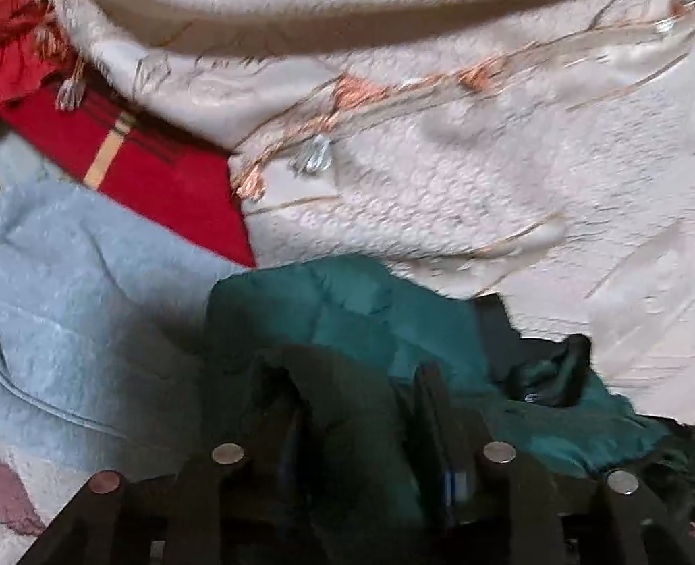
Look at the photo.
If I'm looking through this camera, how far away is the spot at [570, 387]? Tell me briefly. Approximately 33.9cm.
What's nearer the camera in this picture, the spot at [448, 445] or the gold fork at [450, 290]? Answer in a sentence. I can't tell, because I don't see any gold fork.
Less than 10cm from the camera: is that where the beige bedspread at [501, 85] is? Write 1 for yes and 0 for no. 0
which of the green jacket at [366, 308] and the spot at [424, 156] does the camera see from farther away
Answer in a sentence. It would be the spot at [424, 156].
